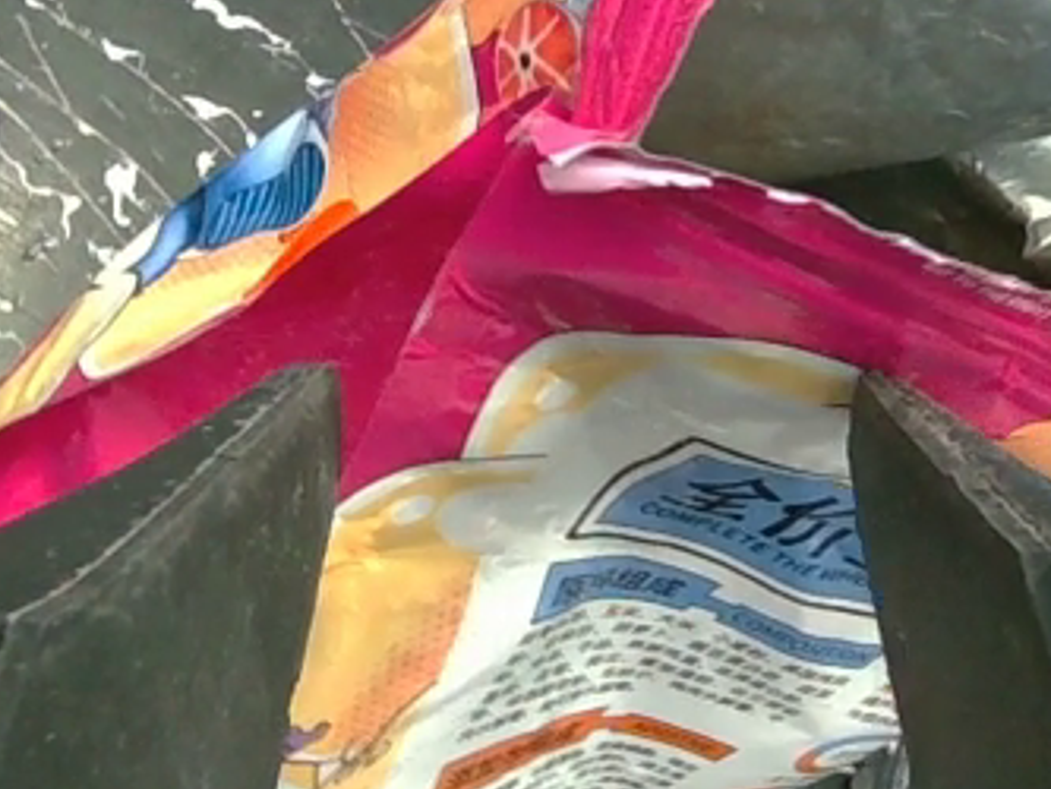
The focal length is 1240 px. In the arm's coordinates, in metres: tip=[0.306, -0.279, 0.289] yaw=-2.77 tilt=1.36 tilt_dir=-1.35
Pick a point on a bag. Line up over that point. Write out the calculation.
Bag: pixel (885, 266)
Going straight down, the gripper lands at: (592, 397)
Error right in the image ≈ 0.011 m
Error up in the image ≈ 0.006 m
Image right, in the arm's axes = (cos(yaw), sin(yaw)) = (cos(-2.77), sin(-2.77)) = (-0.932, -0.363)
Image up, in the arm's axes = (-sin(yaw), cos(yaw)) = (0.363, -0.932)
Move = error right * image right + error up * image up = 0.011 * (-0.932, -0.363) + 0.006 * (0.363, -0.932) = (-0.008, -0.010) m
Goal = tip + move = (0.306, -0.279) + (-0.008, -0.010) = (0.298, -0.289) m
Length of the move = sqrt((-0.008)^2 + (-0.010)^2) = 0.013 m
Already lined up (within 0.02 m)? 0.013 < 0.02, so yes
